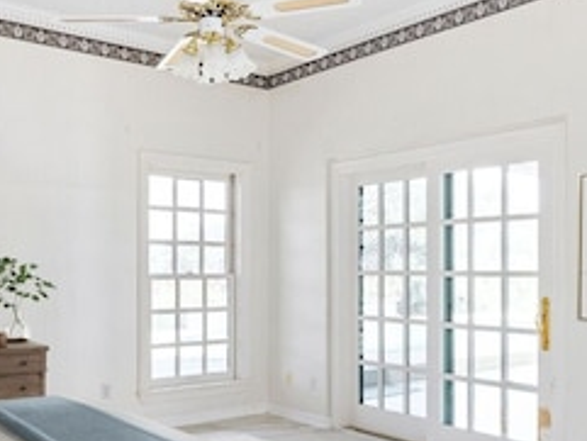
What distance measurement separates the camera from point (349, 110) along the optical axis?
560cm

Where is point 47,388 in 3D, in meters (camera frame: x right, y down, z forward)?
(-1.70, 1.16, 4.83)

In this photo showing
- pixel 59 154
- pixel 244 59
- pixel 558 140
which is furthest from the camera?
pixel 59 154

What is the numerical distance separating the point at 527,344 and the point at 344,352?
1.63 meters

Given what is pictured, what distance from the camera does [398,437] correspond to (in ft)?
17.2

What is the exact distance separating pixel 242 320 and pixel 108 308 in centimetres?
122

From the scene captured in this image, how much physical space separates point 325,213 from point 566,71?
2151mm

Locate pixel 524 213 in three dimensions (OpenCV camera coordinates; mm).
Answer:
(1396, -30, 4500)

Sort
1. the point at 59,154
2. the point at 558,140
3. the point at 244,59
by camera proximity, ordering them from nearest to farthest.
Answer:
the point at 244,59 → the point at 558,140 → the point at 59,154

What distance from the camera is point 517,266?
453 centimetres

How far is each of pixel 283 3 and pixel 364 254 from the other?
321 cm

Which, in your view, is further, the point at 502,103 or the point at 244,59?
the point at 502,103

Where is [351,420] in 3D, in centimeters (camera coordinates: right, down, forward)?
(45, 158, 564)

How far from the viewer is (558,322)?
13.7ft

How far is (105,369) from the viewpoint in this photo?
5.18 m

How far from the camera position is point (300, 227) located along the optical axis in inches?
235

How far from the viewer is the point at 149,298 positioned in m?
5.48

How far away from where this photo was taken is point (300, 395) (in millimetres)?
5860

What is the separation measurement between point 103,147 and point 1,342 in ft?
5.37

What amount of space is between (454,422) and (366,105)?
7.70 ft

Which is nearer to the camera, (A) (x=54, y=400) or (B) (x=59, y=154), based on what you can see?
(A) (x=54, y=400)

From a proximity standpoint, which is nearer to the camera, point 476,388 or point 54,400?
point 54,400

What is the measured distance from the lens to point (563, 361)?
4138 mm
